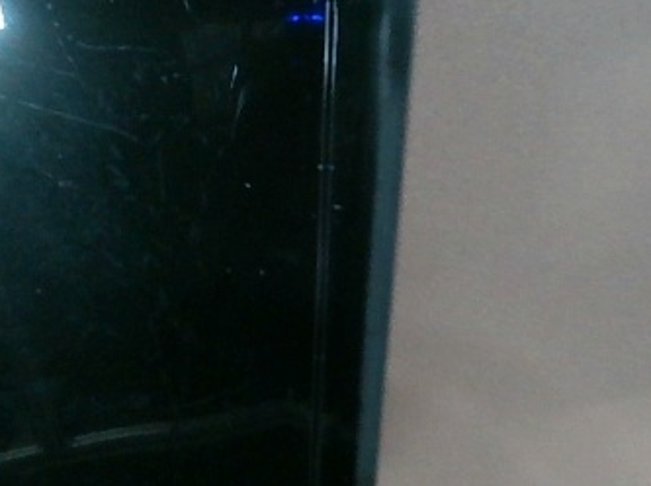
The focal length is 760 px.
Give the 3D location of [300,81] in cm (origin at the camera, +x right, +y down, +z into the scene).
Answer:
(-0.6, -4.1, 19.6)

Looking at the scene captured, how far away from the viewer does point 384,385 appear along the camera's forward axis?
0.725ft

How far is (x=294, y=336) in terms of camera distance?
218 millimetres

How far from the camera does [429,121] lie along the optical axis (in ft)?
0.672

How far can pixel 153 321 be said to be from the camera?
218 millimetres

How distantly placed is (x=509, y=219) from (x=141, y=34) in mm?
111

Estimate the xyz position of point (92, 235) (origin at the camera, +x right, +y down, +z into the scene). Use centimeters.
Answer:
(-6.4, -0.2, 21.1)

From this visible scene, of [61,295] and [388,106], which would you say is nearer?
[388,106]

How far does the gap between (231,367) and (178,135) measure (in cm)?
6.9

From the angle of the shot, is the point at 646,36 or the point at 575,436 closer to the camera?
the point at 646,36

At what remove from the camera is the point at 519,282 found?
22.1 centimetres

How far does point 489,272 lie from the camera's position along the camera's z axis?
0.220 metres

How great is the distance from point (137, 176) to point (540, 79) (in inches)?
4.38

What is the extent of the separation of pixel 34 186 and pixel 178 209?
0.040 meters

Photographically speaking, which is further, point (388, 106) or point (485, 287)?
point (485, 287)

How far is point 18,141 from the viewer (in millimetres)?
204

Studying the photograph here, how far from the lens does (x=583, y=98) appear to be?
8.08 inches

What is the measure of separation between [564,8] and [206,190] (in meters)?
0.106

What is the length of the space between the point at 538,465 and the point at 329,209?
0.110m

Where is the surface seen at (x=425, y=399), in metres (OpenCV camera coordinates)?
(0.031, 0.048, 0.231)

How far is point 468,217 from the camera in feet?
0.704
